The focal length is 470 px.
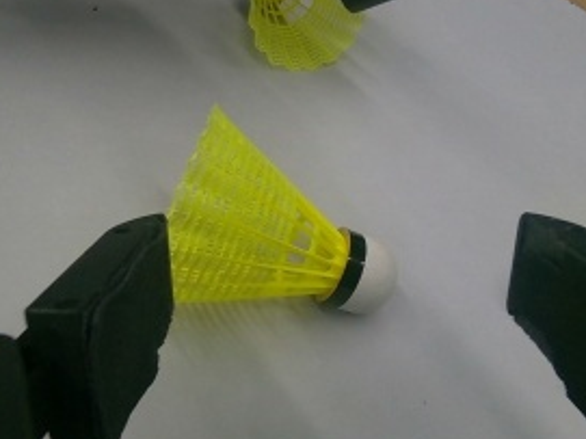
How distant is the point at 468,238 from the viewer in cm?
19.9

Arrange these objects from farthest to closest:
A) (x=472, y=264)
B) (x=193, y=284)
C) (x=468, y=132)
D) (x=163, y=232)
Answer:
(x=468, y=132)
(x=472, y=264)
(x=193, y=284)
(x=163, y=232)

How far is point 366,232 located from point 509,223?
69 millimetres

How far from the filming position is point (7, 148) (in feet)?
0.606

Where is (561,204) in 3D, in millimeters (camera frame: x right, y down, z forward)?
(129, -7, 222)

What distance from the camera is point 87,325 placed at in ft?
0.199

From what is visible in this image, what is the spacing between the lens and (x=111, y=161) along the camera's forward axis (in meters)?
0.190

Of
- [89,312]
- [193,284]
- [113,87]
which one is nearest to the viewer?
[89,312]

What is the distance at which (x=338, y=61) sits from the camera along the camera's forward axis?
0.855 feet

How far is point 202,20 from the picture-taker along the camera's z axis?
0.261 m

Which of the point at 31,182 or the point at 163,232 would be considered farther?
the point at 31,182

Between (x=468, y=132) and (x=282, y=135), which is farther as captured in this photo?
(x=468, y=132)

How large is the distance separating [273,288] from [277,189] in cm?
3.0

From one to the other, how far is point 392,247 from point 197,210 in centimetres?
9.2

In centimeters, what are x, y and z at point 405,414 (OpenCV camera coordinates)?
(3.6, 6.2, 15.0)

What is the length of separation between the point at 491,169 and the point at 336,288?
0.124 m

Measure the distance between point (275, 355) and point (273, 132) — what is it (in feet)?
0.344

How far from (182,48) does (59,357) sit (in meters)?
0.212

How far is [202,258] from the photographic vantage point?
0.427 ft

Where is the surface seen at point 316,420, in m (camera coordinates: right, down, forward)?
(0.007, 0.061, 0.145)

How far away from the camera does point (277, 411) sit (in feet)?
0.472

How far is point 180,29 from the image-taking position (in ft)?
0.830
